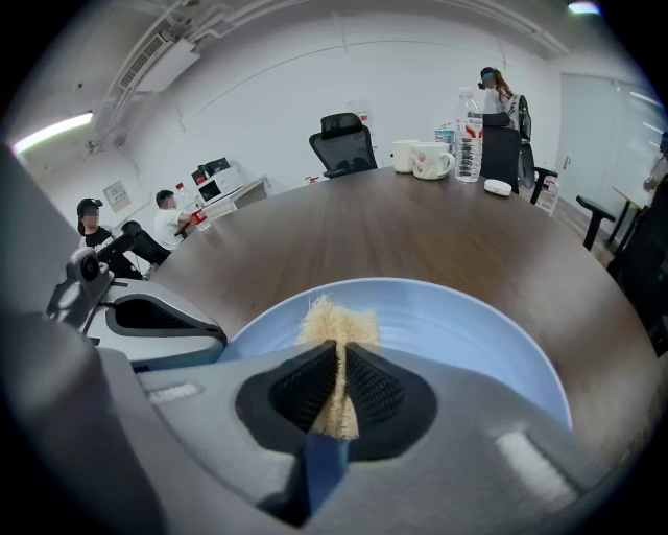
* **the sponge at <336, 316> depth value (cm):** 12.8
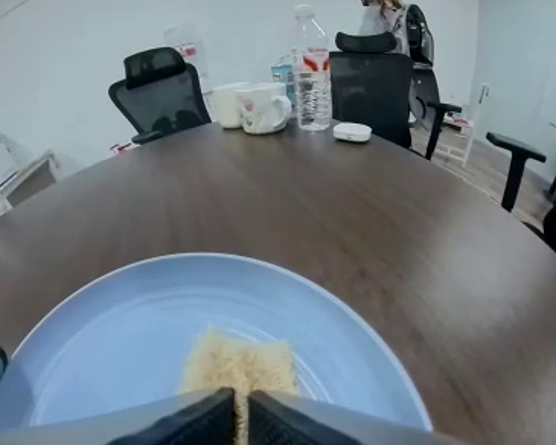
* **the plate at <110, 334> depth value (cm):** 12.5
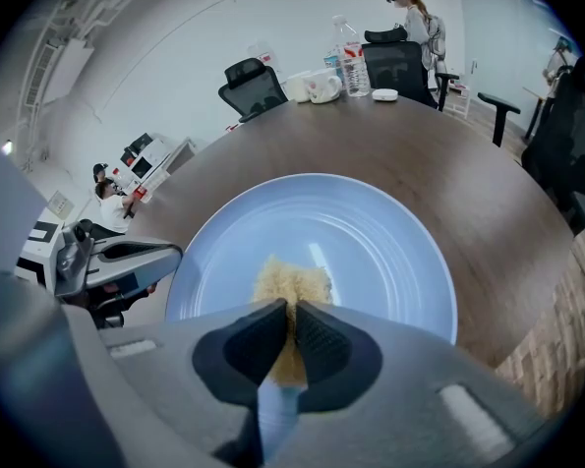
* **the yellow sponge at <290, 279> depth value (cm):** 13.0
